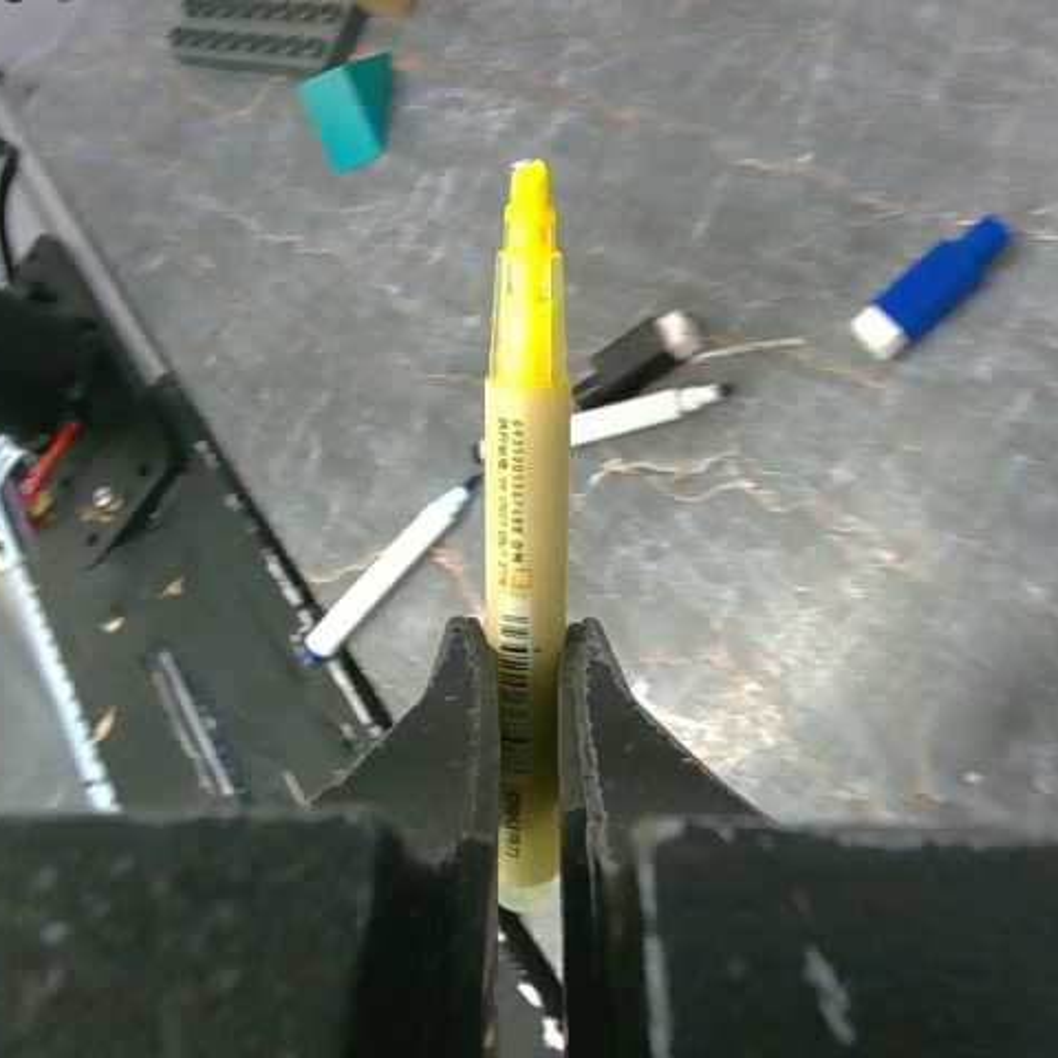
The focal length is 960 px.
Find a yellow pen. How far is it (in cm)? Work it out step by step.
Position in the image: (527, 375)
Edges: (486, 535), (565, 535)
Apparent size = 565 − 486 = 79 px
Physical size ≈ 1.0 cm
Distance from the camera = focal length × physical size ÷ apparent size = 960 × 1.0 ÷ 79 = 12.2 cm
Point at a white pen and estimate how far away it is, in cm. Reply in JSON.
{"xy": [444, 512], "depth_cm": 31.3}
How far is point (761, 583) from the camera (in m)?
0.252
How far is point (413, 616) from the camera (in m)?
0.313
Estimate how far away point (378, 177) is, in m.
0.372
